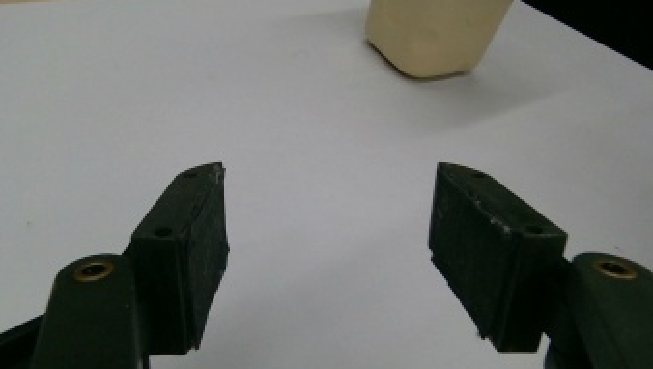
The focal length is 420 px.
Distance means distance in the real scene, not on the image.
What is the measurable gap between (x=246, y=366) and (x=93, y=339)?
115mm

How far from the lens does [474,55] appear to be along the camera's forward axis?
0.338 meters

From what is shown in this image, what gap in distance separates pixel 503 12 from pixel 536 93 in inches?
3.25

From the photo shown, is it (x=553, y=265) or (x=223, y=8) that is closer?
(x=553, y=265)

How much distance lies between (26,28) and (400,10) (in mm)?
273

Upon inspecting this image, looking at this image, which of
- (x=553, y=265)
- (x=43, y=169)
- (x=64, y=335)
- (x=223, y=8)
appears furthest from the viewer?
(x=223, y=8)

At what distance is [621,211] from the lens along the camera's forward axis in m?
0.274

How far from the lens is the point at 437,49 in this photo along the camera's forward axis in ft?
1.027

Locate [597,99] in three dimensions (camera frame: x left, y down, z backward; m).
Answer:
(-0.234, -0.073, -0.376)

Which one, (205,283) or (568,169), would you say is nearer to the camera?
(205,283)

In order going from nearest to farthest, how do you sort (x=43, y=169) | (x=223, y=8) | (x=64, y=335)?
1. (x=64, y=335)
2. (x=43, y=169)
3. (x=223, y=8)

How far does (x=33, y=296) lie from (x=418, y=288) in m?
0.167

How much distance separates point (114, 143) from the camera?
228 millimetres

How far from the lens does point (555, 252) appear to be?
0.077 metres

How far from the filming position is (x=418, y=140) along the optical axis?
0.285 meters

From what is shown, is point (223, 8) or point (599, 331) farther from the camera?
point (223, 8)

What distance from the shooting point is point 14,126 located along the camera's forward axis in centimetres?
22.2

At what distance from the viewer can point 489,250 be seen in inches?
3.27

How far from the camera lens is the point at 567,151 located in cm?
31.1

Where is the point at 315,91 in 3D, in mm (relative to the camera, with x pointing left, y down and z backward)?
(8, -66, -302)

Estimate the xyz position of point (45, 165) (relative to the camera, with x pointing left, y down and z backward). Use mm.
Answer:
(145, -10, -207)

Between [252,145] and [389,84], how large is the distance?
0.134m

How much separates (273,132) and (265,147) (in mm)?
16
